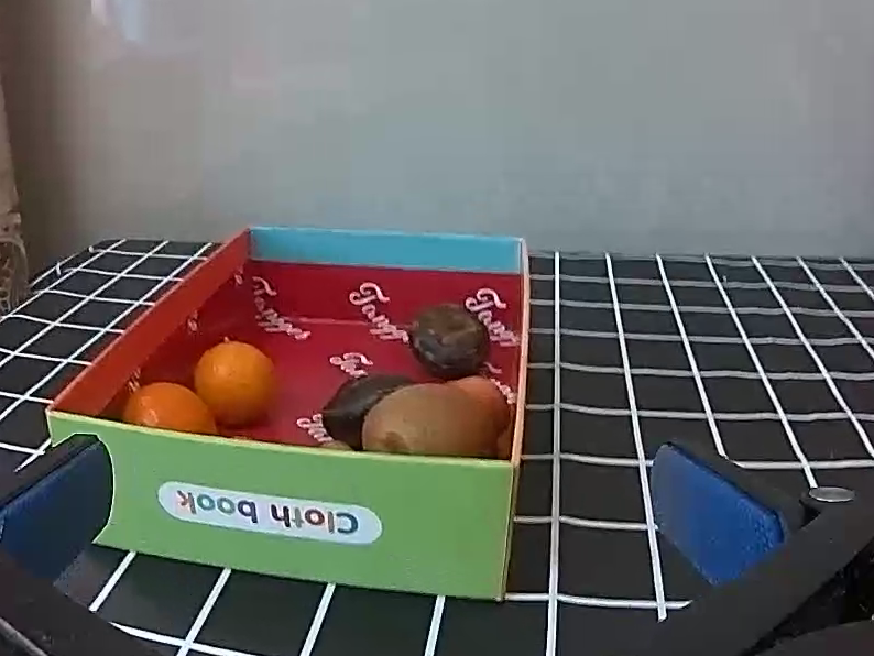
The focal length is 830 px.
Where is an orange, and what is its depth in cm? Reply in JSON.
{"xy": [235, 378], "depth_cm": 36.9}
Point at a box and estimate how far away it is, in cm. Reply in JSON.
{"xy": [332, 303], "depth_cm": 49.7}
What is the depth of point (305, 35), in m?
0.649
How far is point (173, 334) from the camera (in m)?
0.388
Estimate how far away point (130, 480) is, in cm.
27.2
